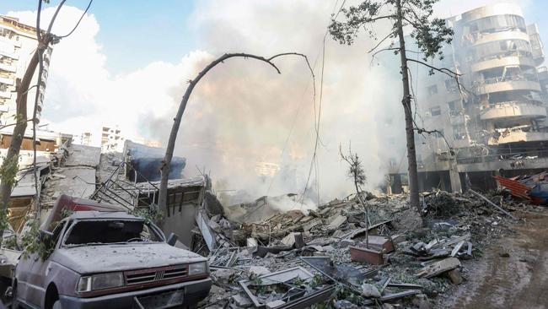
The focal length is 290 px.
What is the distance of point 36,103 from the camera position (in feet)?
11.8

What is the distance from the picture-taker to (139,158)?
55.1ft

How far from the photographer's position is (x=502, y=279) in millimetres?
5051

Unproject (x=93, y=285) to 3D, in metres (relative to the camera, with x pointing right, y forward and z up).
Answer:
(-1.89, 3.02, -1.37)

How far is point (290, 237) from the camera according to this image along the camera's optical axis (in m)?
10.3

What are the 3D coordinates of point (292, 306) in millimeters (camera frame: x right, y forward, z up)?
(252, 3840, -2012)

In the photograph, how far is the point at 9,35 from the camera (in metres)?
45.5

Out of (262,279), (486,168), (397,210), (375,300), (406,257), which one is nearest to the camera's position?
(375,300)

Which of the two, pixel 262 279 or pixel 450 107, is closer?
pixel 262 279

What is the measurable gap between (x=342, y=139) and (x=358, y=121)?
426 cm

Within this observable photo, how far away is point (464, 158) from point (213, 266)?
117 ft

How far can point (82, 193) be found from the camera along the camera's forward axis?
12.4 metres

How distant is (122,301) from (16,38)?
203ft

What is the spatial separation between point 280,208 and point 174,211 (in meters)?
8.22

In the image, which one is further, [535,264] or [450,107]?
[450,107]

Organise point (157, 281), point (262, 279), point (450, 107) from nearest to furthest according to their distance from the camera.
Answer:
point (157, 281) < point (262, 279) < point (450, 107)

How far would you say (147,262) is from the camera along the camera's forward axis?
11.4 feet

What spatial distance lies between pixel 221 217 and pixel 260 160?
19413 millimetres

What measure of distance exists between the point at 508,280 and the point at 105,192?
1314 cm

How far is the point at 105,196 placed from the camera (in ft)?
38.9

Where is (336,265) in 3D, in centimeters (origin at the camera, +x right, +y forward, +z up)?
(127, 585, -224)

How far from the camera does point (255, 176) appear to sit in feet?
103
